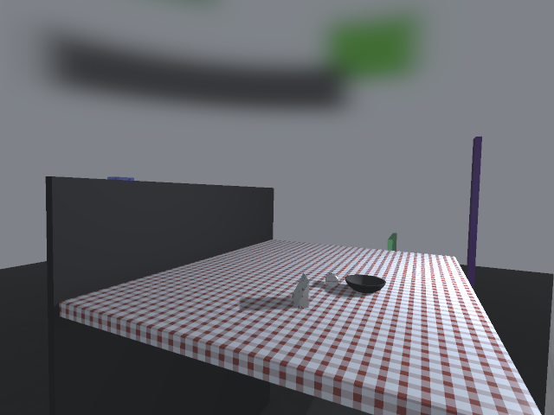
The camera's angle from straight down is 87°.
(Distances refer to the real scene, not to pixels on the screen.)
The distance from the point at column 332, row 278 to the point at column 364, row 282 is 8.1 centimeters.
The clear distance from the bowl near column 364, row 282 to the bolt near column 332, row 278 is 1.5 centimeters.
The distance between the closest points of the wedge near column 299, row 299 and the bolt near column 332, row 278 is 9.3 centimeters.
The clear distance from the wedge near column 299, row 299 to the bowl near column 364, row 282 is 10.9 centimeters.
